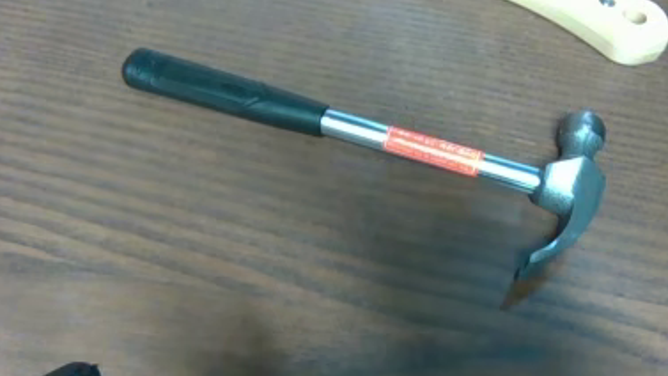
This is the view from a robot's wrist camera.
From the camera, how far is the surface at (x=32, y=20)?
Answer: 25.6cm
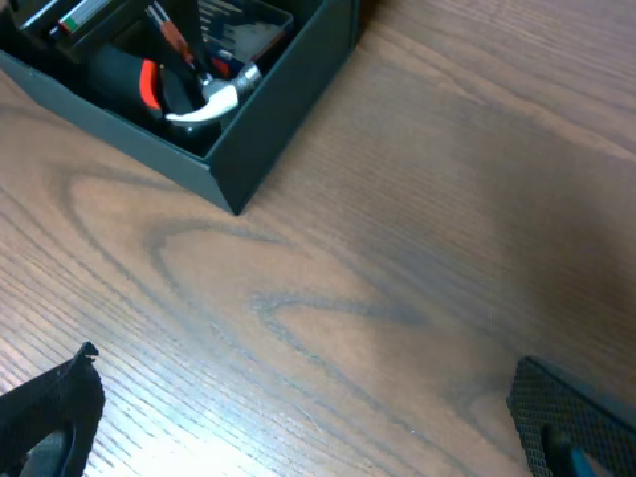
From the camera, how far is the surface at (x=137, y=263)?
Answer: 30.5cm
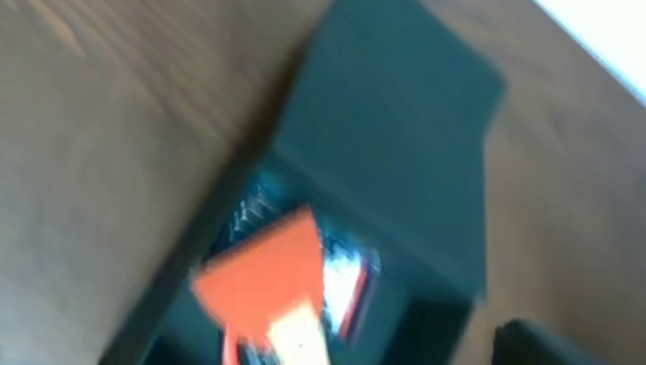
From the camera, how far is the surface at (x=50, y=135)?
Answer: 36.7cm
